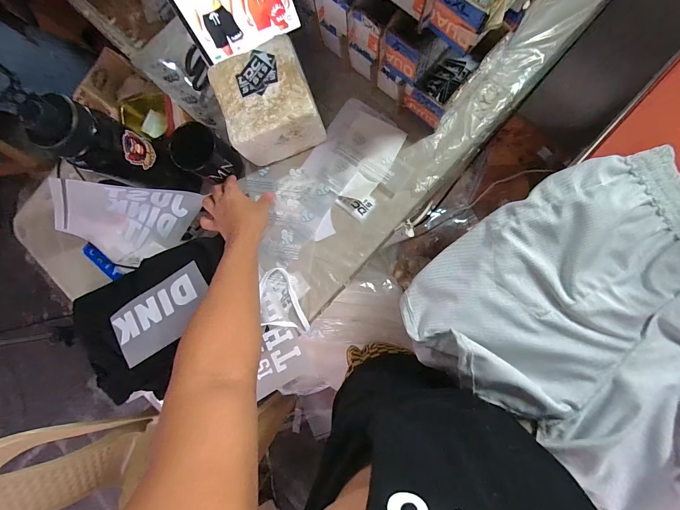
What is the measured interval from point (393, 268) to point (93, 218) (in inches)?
34.22

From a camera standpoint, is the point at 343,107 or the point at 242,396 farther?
the point at 343,107

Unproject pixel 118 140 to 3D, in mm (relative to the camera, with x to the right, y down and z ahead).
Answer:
(-292, -151, 414)

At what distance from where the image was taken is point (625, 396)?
0.348 meters

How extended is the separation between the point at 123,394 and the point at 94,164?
1.300ft

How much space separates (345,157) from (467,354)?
37.9 cm

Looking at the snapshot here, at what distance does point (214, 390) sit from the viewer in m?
0.289

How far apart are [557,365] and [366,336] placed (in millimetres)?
425

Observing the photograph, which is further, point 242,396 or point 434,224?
point 434,224

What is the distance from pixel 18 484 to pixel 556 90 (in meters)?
1.850

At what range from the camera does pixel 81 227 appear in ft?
1.965

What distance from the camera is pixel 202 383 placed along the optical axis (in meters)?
0.291

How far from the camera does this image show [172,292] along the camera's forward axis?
1.741 feet

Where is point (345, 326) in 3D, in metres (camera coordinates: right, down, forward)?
(0.014, 0.169, 0.745)

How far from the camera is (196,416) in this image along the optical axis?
25.7 cm

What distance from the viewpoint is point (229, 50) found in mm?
484

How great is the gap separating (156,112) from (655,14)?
3.597ft

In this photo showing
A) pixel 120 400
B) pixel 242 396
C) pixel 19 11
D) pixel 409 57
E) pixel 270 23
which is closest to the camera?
pixel 242 396

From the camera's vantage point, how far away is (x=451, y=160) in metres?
0.534

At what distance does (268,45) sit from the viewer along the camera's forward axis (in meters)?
0.487

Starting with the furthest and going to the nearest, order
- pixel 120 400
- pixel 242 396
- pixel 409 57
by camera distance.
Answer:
pixel 120 400, pixel 409 57, pixel 242 396

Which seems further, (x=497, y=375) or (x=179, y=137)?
(x=179, y=137)

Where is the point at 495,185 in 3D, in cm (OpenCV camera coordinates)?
(56.4, -25.0, 113.5)
